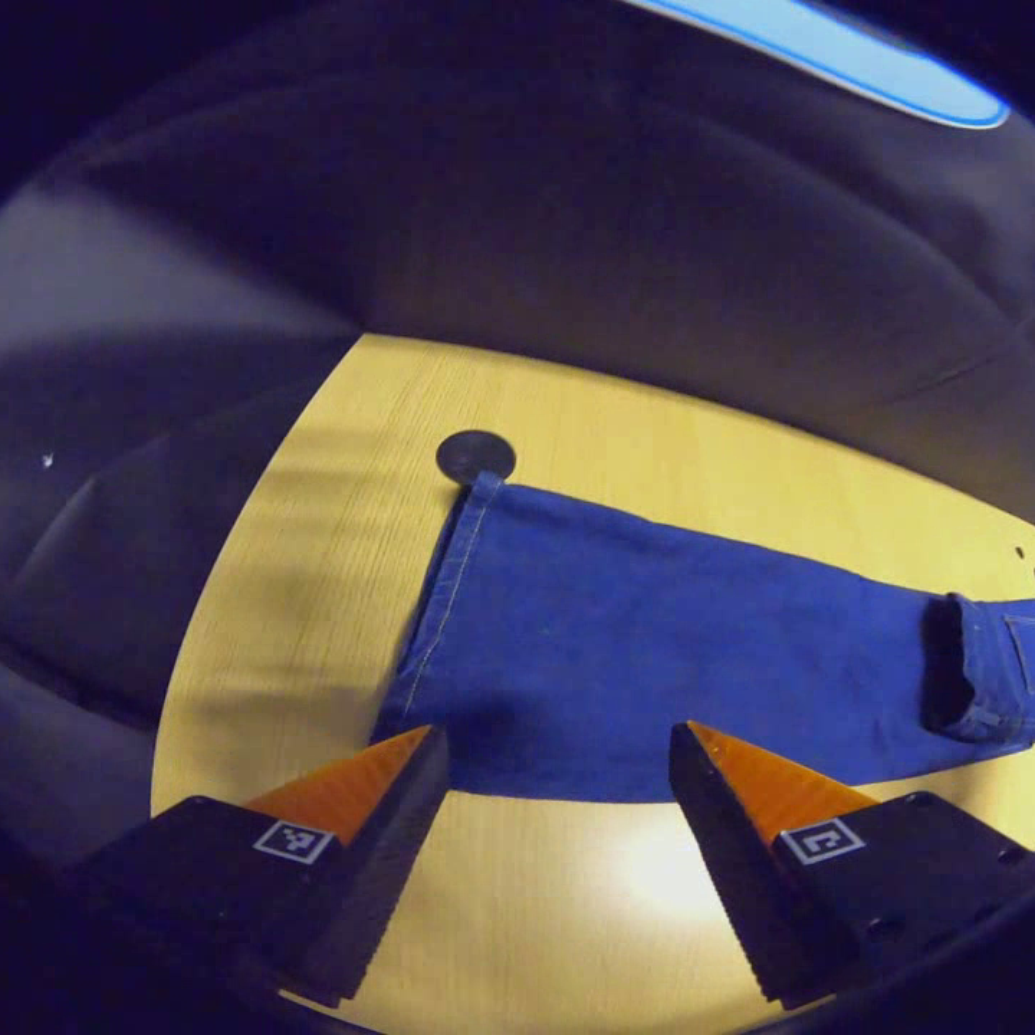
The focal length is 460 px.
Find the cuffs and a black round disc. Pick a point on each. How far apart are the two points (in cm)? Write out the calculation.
Cuffs: pixel (446, 590), depth ≈ 24.9 cm
Black round disc: pixel (475, 456), depth ≈ 30.3 cm
Offset across the image ≈ 9.4 cm
Depth offset = 30.3 − 24.9 = 5.4 cm
Total distance = √(offset across the image² + depth offset²) = √(9.4² + 5.4²) = 10.8 cm
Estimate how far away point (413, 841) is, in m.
0.092
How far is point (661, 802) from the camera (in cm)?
20.4
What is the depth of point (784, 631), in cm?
27.5
